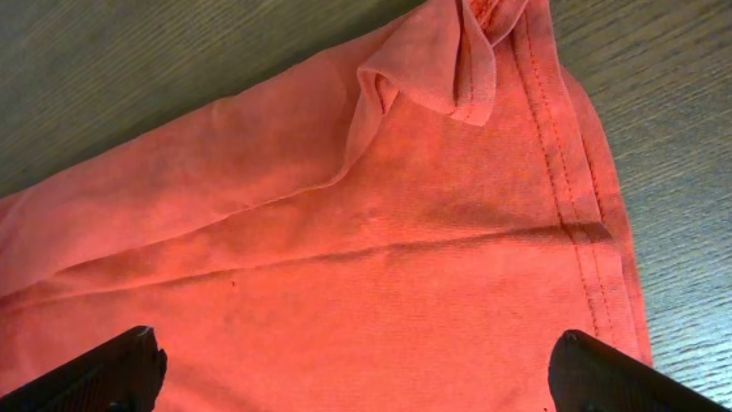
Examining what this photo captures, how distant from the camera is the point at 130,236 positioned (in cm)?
20.6

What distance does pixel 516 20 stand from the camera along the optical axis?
153 mm

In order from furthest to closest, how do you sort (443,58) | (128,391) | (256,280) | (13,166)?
(13,166)
(256,280)
(443,58)
(128,391)

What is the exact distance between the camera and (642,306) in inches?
6.80

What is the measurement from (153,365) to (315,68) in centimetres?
13.0

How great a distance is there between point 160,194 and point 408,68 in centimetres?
13.4

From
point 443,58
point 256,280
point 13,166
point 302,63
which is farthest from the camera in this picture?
point 13,166

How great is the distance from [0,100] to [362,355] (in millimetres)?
239

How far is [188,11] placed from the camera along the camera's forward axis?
7.73 inches

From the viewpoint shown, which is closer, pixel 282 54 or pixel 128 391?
pixel 128 391

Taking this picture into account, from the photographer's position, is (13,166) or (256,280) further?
(13,166)

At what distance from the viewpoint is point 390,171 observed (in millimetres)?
186

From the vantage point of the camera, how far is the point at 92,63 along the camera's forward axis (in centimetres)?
21.1

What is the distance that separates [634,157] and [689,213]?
3.0 cm

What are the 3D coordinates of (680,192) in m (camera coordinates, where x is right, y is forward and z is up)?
(0.121, 0.165, 0.005)

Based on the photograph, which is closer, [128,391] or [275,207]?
[128,391]

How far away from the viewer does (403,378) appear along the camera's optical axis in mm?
197

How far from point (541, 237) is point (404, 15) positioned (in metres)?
0.106

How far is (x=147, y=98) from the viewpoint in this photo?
207 mm

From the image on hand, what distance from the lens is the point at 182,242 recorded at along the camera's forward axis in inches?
8.30

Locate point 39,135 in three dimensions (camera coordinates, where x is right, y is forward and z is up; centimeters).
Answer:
(-17.8, 22.3, 3.8)

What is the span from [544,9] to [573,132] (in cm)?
4.7

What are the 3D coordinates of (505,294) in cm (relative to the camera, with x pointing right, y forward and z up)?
(5.9, 18.3, -3.8)
